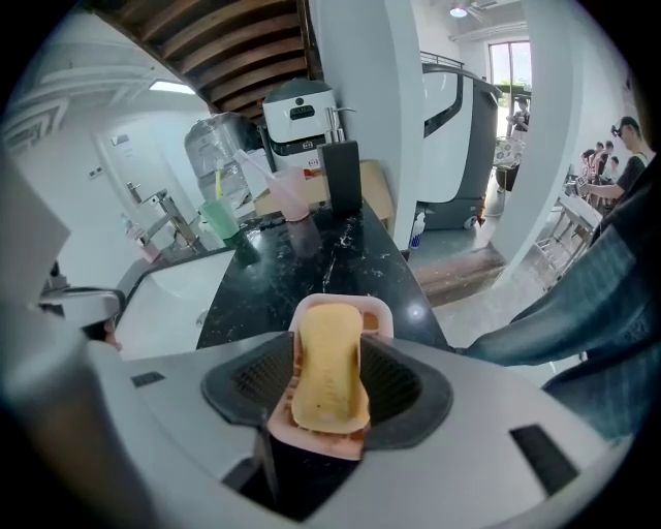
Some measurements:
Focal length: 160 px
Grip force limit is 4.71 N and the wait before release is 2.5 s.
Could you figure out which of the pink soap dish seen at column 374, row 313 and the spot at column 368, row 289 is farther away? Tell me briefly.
The spot at column 368, row 289.

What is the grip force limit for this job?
The grip force limit is 4.71 N.

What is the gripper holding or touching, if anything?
A pink dish with a yellow bar on it.

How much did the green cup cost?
Can't tell from the photo.

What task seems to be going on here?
Moving a soap dish by the sink.

